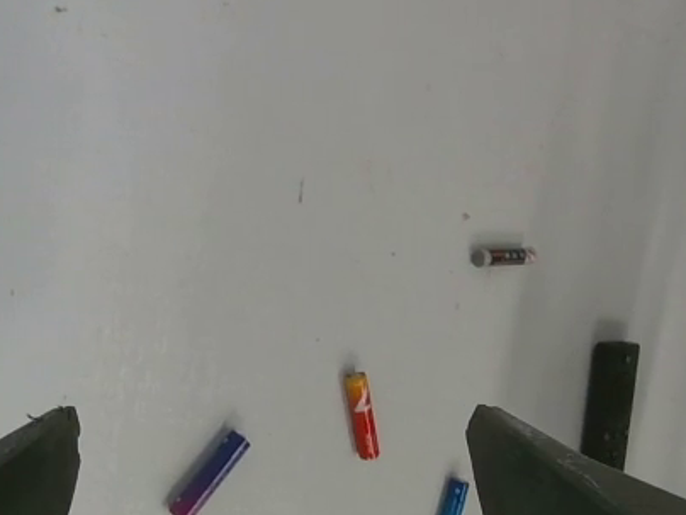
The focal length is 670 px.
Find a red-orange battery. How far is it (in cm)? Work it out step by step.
Position in the image: (355, 384)
Opposite edges: (354, 372), (371, 459)
Size in pixels = sqrt((371 - 354)^2 + (459 - 372)^2) = 89 px
Physical size ≈ 4.4 cm
Depth = focal length * physical size / size in pixels = 670 * 4.4 / 89 = 33.1 cm
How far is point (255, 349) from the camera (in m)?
0.29
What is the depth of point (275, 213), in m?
0.28
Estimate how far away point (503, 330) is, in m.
0.38
